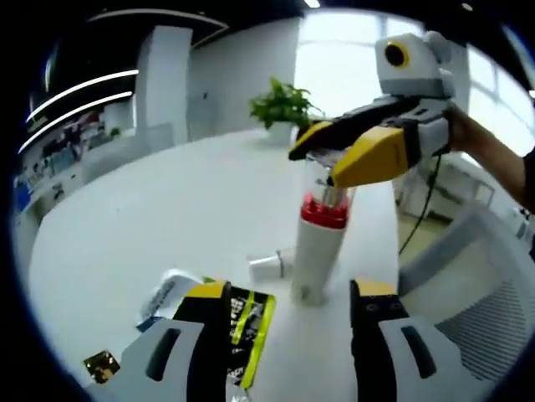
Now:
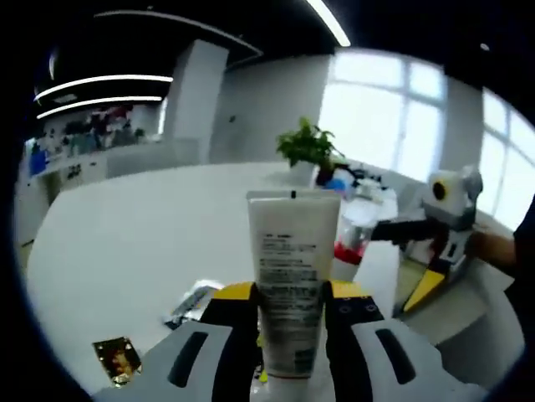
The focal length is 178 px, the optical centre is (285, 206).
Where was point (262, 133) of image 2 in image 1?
[237, 104]
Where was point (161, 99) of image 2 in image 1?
[132, 93]
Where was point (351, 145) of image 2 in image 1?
[330, 103]
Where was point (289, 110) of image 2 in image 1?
[262, 76]
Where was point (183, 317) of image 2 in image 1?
[153, 317]
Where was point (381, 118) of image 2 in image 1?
[359, 74]
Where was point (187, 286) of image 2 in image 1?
[156, 280]
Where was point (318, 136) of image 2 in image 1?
[291, 94]
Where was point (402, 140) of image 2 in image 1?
hidden
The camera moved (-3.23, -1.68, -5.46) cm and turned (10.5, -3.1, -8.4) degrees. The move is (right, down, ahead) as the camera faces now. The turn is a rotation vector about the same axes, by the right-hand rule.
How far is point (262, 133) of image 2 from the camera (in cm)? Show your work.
In image 1: (237, 104)
Lens distortion: too large to triangulate
Depth ~ 262.1 cm
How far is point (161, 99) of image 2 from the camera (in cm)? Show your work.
In image 1: (132, 93)
Lens distortion: too large to triangulate
Depth ~ 328.9 cm
